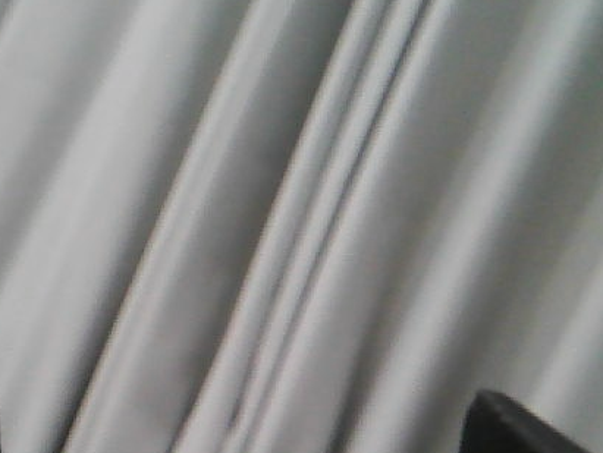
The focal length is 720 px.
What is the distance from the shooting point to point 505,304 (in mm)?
577

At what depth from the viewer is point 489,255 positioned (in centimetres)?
56.6

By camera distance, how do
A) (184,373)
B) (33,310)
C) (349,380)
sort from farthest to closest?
(33,310)
(184,373)
(349,380)

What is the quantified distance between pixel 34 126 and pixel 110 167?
0.455 feet

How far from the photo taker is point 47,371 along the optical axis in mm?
719

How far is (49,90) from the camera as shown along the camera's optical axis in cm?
79.6

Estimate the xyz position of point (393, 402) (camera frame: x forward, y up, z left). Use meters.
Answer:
(0.568, -0.138, -0.072)

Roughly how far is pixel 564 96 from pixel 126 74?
1.410ft

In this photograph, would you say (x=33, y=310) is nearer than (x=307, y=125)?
No

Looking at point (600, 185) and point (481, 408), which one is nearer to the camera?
point (481, 408)

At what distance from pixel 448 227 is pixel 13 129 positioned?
0.50 meters

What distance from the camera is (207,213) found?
0.66 metres

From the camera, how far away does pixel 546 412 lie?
52.3 centimetres

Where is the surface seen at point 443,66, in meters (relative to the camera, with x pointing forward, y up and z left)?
(0.587, 0.126, -0.112)

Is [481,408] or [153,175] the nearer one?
[481,408]

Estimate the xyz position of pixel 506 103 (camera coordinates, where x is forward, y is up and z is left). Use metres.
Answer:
(0.589, 0.097, -0.161)

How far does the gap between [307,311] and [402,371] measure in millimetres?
91

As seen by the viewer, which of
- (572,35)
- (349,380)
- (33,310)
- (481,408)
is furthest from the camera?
(33,310)

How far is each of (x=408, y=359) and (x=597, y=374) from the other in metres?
0.13

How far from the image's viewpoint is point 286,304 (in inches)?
24.09

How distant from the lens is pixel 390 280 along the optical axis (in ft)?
2.01

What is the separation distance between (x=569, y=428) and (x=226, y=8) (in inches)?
19.23

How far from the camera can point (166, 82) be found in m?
0.72
